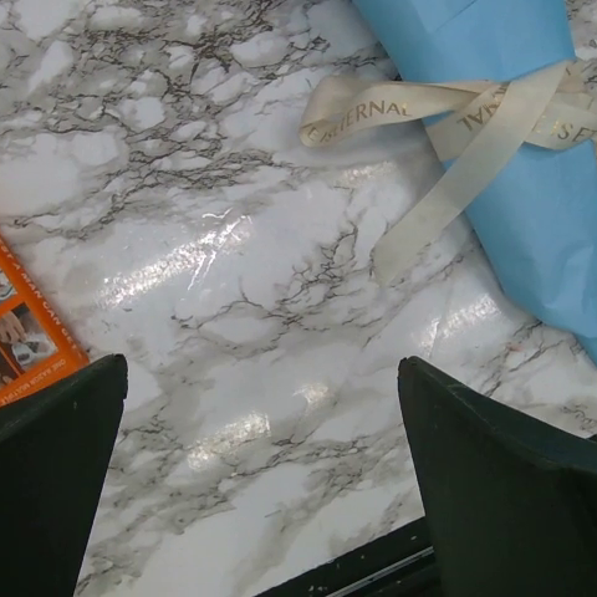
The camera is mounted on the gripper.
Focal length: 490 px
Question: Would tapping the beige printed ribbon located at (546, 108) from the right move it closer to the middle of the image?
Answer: yes

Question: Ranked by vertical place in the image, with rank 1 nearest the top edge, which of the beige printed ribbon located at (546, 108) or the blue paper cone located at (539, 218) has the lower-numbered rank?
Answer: the beige printed ribbon

